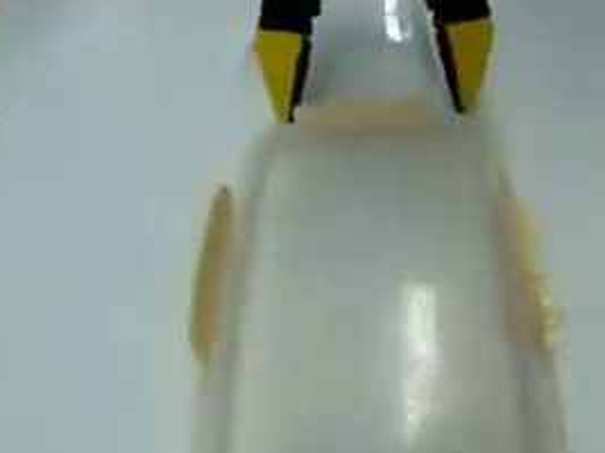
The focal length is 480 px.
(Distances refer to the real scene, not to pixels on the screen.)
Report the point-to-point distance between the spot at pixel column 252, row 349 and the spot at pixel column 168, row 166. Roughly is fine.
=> The distance of the spot at pixel column 252, row 349 from the spot at pixel column 168, row 166 is about 11 centimetres.
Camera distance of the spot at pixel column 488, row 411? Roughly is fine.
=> Relative to the camera, the spot at pixel column 488, row 411 sits at a depth of 13 centimetres.
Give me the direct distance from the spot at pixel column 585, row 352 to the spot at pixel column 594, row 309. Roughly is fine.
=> The spot at pixel column 585, row 352 and the spot at pixel column 594, row 309 sit about 2 centimetres from each other.
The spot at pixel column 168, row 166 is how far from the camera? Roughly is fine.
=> The camera is separated from the spot at pixel column 168, row 166 by 23 centimetres.
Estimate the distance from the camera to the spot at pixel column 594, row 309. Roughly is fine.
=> The depth at the spot at pixel column 594, row 309 is 14 centimetres.
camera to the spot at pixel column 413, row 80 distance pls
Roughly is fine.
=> Along the camera's viewing axis, the spot at pixel column 413, row 80 is 24 centimetres out.
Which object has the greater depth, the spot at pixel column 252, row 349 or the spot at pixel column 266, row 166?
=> Of the spot at pixel column 252, row 349 and the spot at pixel column 266, row 166, the one farther from the camera is the spot at pixel column 266, row 166.
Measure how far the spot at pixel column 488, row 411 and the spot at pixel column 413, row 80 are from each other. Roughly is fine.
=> The spot at pixel column 488, row 411 and the spot at pixel column 413, row 80 are 17 centimetres apart.
